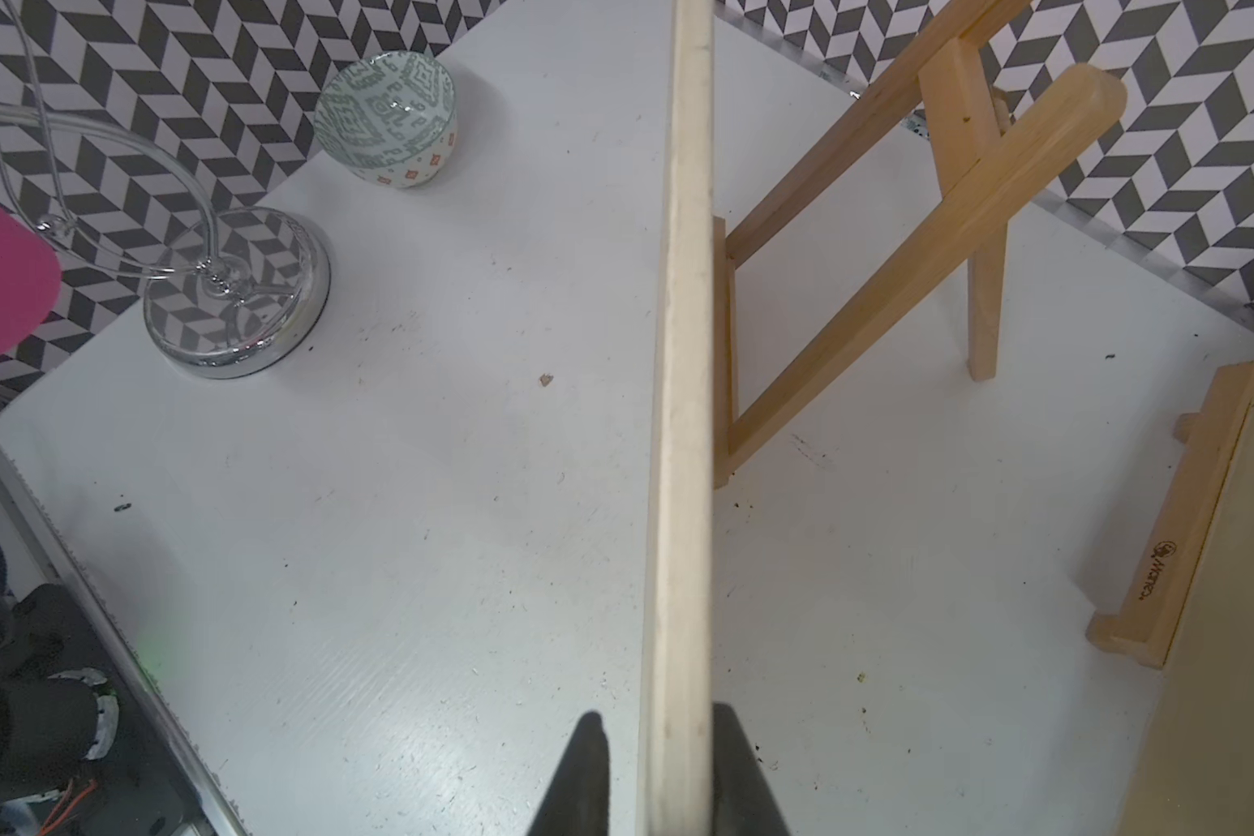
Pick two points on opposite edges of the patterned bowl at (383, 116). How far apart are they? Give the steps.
Real size ≈ 12.9 cm
Edges: (311, 119), (455, 119)
Size in the image = 455 - 311 = 144 px
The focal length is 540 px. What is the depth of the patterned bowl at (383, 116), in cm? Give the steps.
Depth = focal length · real size / size in the image = 540 · 12.9 / 144 = 48.4 cm
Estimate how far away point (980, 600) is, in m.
0.356
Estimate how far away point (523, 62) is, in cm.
55.3
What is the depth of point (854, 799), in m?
0.321
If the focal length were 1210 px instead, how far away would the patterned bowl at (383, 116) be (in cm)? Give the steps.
Depth = focal length · real size / size in the image = 1210 · 12.9 / 144 = 108.4 cm
